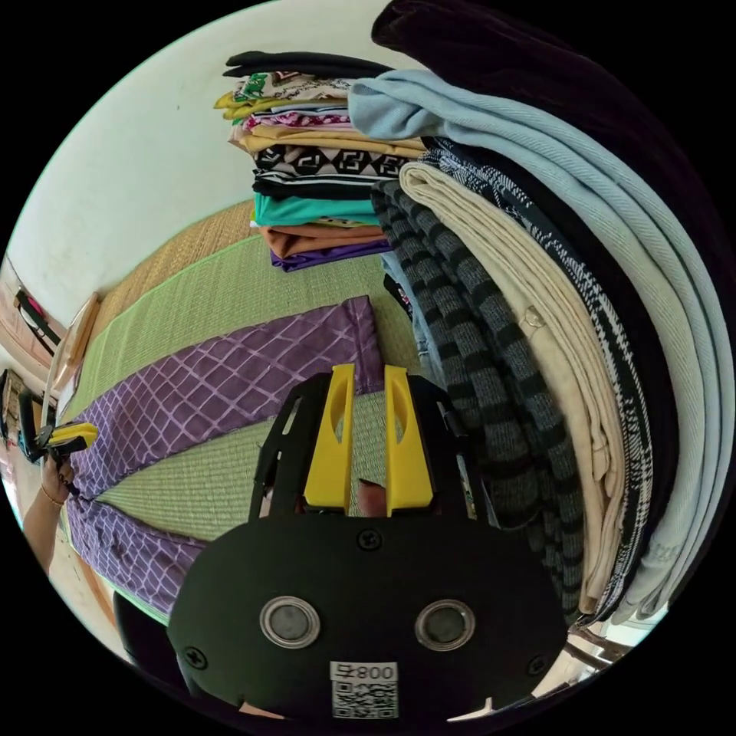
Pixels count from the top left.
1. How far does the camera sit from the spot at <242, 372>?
around 24.9 centimeters
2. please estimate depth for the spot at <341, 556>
around 4.0 centimeters
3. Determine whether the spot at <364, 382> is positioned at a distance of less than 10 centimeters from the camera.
no
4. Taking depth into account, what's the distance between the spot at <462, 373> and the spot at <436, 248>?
around 8.8 centimeters
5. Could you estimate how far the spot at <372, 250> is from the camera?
around 32.2 centimeters
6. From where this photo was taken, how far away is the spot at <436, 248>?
around 13.1 centimeters
